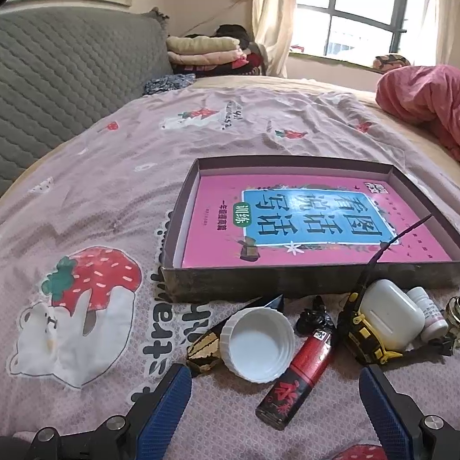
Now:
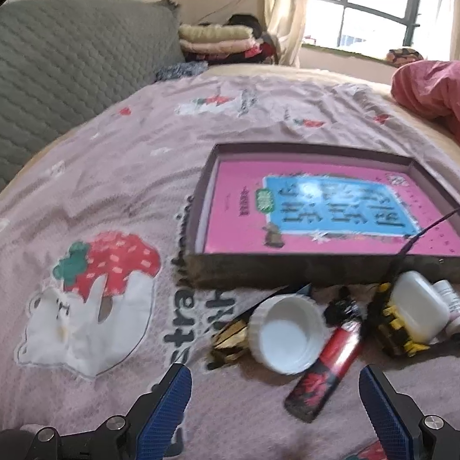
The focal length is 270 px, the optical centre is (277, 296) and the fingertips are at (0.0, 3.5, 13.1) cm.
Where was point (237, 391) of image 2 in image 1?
[210, 400]
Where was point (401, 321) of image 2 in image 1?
[371, 329]
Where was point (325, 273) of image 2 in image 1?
[298, 284]
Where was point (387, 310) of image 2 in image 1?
[357, 318]
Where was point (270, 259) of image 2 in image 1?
[244, 272]
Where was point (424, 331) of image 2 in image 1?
[398, 338]
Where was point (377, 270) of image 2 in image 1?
[349, 280]
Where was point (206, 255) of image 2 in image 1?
[182, 270]
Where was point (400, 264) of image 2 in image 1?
[370, 273]
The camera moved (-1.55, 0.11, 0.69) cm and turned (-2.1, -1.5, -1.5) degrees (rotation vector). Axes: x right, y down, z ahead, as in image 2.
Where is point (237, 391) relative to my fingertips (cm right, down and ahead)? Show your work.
Same point in image 1: (210, 400)
Lens distortion: too large to triangulate
Depth ≈ 16.2 cm
Right of the camera ≈ -2.6 cm
Down from the camera ≈ 6.0 cm
From the fingertips = (right, down, depth) - fingertips = (-2.6, 6.0, 16.2) - (0.0, 3.5, 13.1) = (-2.6, 2.5, 3.1) cm
Between the fingers? no
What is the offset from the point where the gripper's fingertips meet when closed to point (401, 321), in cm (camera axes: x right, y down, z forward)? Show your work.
Same point in image 1: (371, 329)
Lens distortion: too large to triangulate
Depth ≈ 16.5 cm
Right of the camera ≈ 8.2 cm
Down from the camera ≈ 1.7 cm
From the fingertips = (right, down, depth) - fingertips = (8.2, 1.7, 16.5) - (0.0, 3.5, 13.1) = (8.2, -1.8, 3.4) cm
Between the fingers? no
